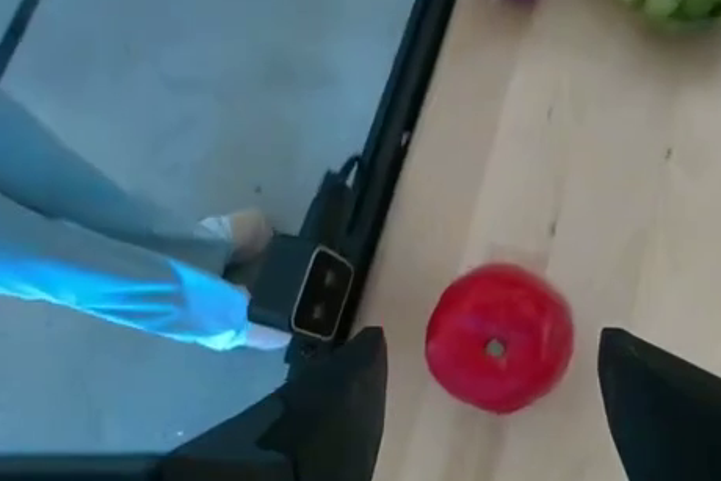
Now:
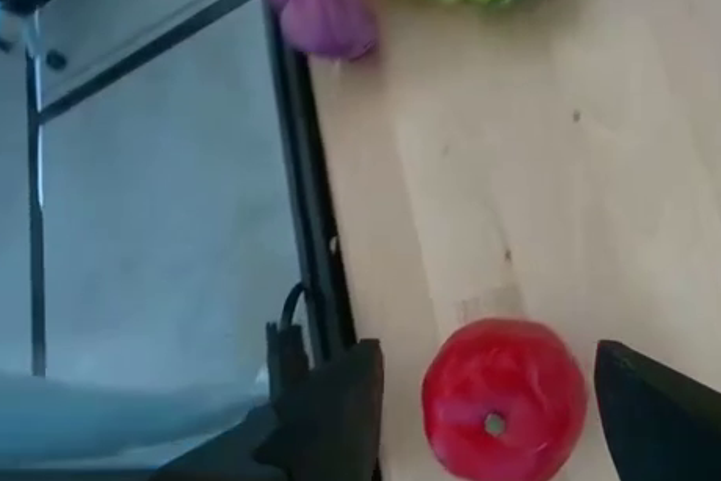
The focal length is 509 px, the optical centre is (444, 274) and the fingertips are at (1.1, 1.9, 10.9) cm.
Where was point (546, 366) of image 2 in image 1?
[557, 325]
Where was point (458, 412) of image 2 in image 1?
[468, 326]
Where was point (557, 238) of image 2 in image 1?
[599, 237]
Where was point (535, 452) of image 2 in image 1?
[514, 385]
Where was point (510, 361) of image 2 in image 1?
[531, 307]
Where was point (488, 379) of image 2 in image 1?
[507, 312]
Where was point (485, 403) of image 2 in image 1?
[495, 329]
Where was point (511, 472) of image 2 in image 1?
[483, 392]
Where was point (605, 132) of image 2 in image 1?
[682, 177]
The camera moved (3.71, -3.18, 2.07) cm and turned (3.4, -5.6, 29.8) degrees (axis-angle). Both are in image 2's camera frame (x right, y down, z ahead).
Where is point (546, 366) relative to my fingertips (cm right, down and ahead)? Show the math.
In image 1: (557, 325)
Lens distortion: small
With the camera's turn undone = (557, 325) rotated by (-3.4, 5.6, -29.8) degrees = (628, 278)
Parallax in y = 278 - 366 = -88 px
Pixels from centre = 278 - 274 = 4 px
Depth = (focal length × move down - pixels from centre × move ahead) / parallax = (509 × (-3.18) - 4 × 2.07) / (-88) = (-1618.62 - 8.28) / (-88) = -1626.9 / (-88) = 18.5 cm
Right of the camera = (x - centre x) × depth / focal length = (546 - 444) × 18.5 / 509 = 3.7 cm
Down from the camera = (y - centre y) × depth / focal length = (366 - 274) × 18.5 / 509 = 3.3 cm
From the fingertips = (right, down, depth) - fingertips = (3.7, 3.3, 18.5) - (1.1, 1.9, 10.9) = (2.6, 1.4, 7.6) cm
If I closed now, would that point be between the fingertips? no
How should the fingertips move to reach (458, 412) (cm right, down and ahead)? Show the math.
In image 1: (468, 326)
Lens distortion: small
With the camera's turn undone = (468, 326) rotated by (-3.4, 5.6, -29.8) degrees = (547, 324)
Parallax in x = 547 - 458 = 89 px
Pixels from centre = 547 - 444 = 103 px
Depth = (focal length × move right - pixels from centre × move ahead) / parallax = (509 × 3.71 - 103 × 2.07) / 89 = (1888.39 - 213.21) / 89 = 1675.18 / 89 = 18.8 cm
Right of the camera = (x - centre x) × depth / focal length = (458 - 444) × 18.8 / 509 = 0.5 cm
Down from the camera = (y - centre y) × depth / focal length = (412 - 274) × 18.8 / 509 = 5.1 cm
From the fingertips = (right, down, depth) - fingertips = (0.5, 5.1, 18.8) - (1.1, 1.9, 10.9) = (-0.6, 3.2, 7.9) cm
If I closed now, would that point be between the fingertips? no
